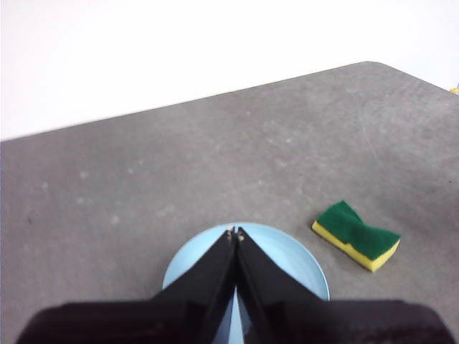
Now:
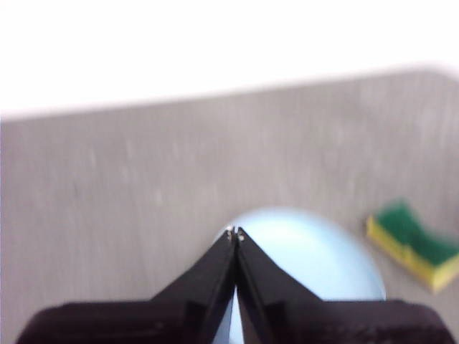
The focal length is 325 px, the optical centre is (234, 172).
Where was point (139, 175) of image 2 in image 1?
[94, 198]
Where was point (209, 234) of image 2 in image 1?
[166, 253]
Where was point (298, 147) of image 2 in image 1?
[250, 157]
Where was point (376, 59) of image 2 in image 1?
[320, 63]
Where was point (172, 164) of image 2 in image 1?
[127, 183]
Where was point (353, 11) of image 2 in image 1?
[295, 20]
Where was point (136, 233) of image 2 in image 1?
[94, 258]
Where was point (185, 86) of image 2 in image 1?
[136, 99]
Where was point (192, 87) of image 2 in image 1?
[144, 99]
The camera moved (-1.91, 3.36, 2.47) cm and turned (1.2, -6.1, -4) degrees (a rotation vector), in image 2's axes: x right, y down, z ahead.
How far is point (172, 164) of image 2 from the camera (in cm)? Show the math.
In image 1: (127, 183)
Lens distortion: small
Corrected for the turn = (127, 183) rotated by (-1.2, 6.1, 4) degrees = (163, 183)
Disparity in y = 183 − 164 = 19 px
Pixels from centre = 183 − 172 = 11 px
Depth = (focal length × move down − pixels from centre × move ahead) / disparity = (325 × 3.36 − 11 × 2.47) / 19 = (1092 − 27.17) / 19 = 1064.83 / 19 = 56.0 cm
